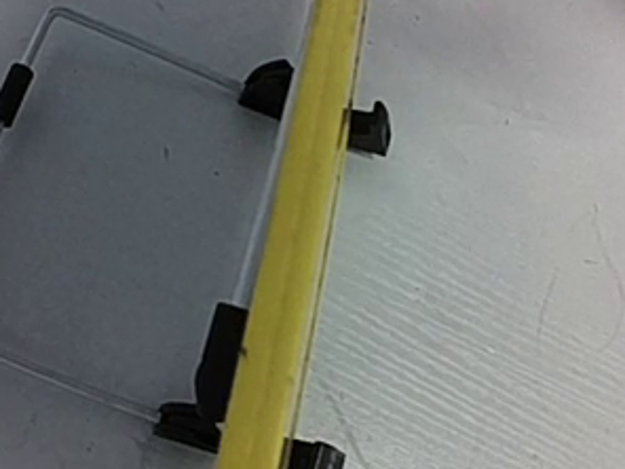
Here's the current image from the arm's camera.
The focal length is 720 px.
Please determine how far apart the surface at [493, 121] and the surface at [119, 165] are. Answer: 8.2 in
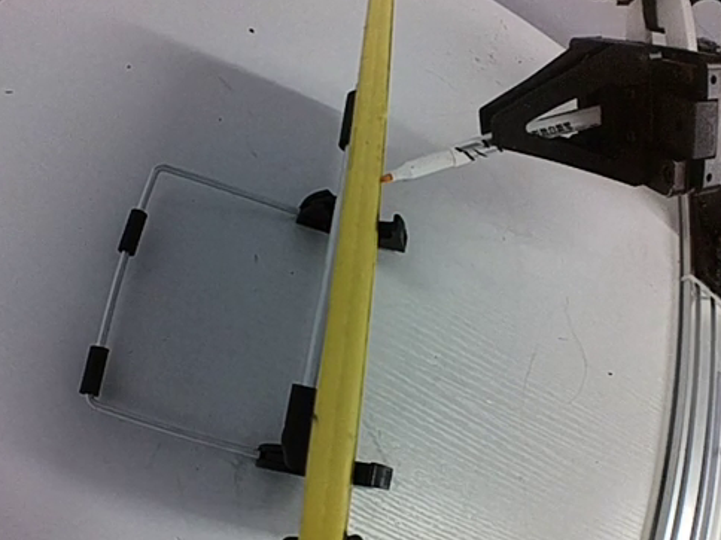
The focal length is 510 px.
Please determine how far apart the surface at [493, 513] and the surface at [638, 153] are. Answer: 9.0 in
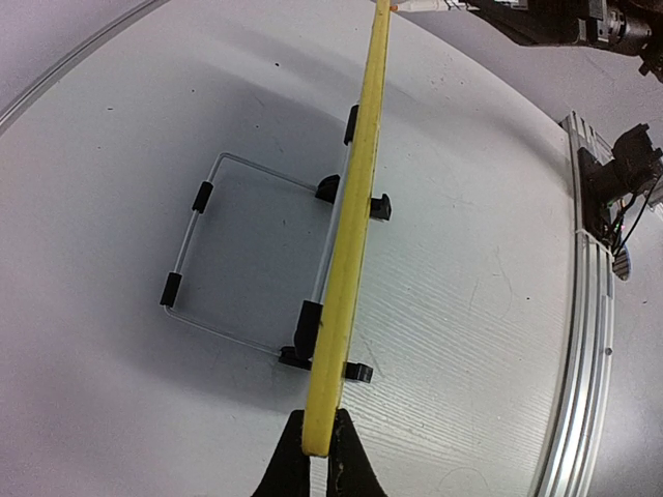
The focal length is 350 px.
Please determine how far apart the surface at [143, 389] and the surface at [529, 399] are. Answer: 14.8 in
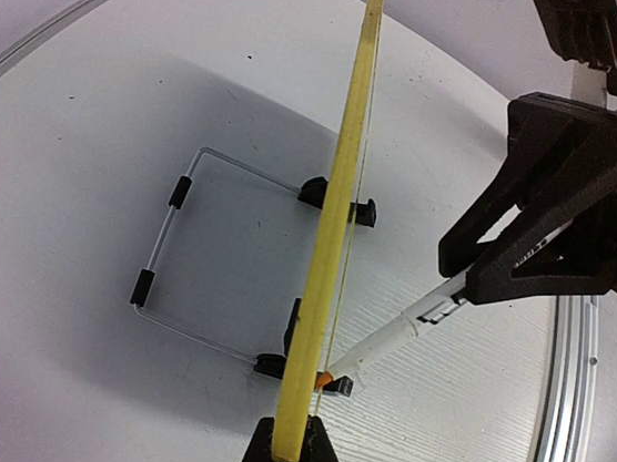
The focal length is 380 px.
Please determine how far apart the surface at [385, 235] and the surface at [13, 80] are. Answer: 17.1 in
